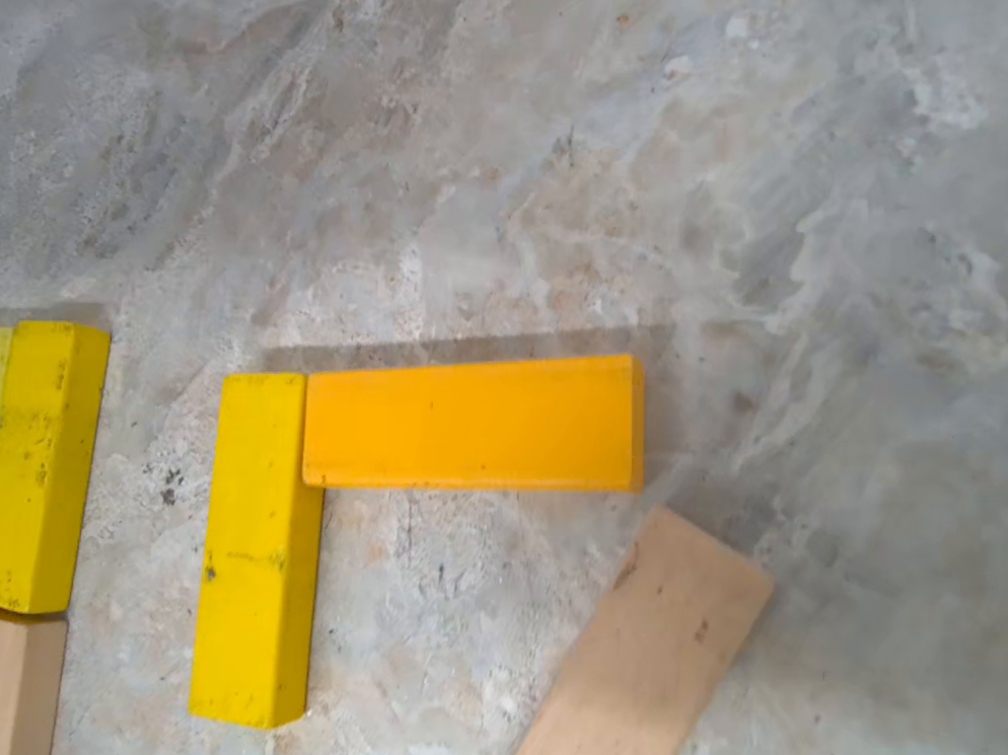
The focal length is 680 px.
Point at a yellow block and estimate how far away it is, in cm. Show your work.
Location: (541, 425)
Endpoints: (473, 365), (473, 487)
Apparent size = 487 - 365 = 122 px
Real size ≈ 2.9 cm
Distance = focal length × real size / apparent size = 680 × 2.9 / 122 = 16.2 cm
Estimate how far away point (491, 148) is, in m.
0.199
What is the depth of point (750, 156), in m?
0.172
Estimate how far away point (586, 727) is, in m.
0.153
